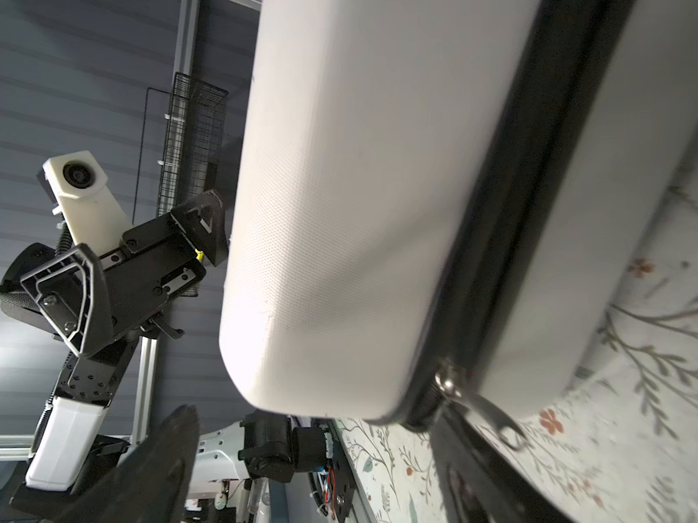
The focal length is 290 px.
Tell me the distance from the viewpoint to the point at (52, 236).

21.8 inches

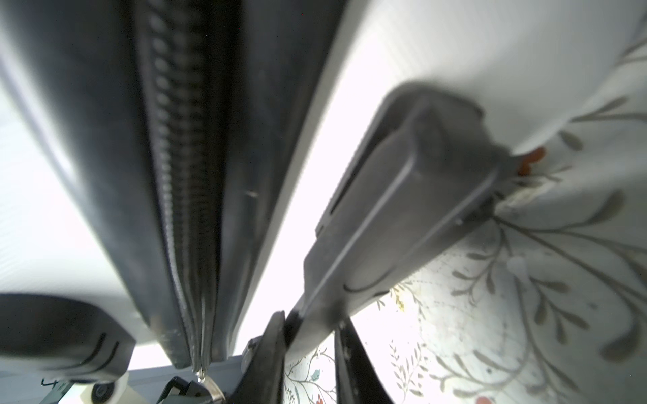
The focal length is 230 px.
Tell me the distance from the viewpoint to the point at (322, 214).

3.0 inches

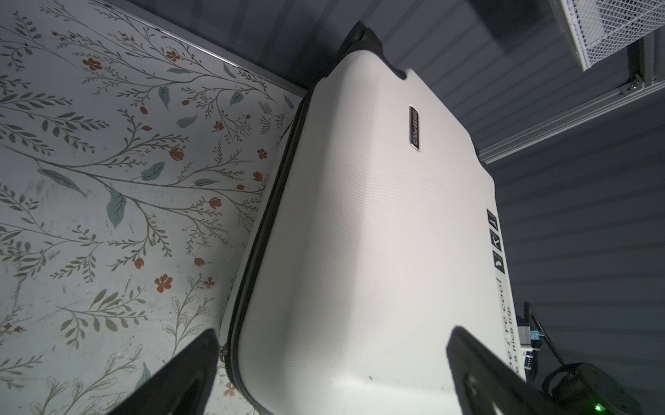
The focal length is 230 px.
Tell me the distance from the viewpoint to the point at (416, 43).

17.1 inches

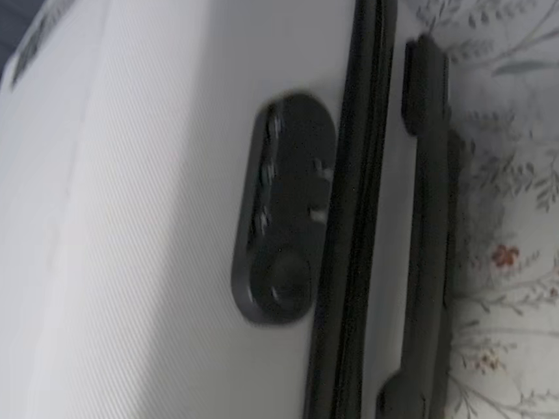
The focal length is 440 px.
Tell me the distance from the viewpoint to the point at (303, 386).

6.5 inches

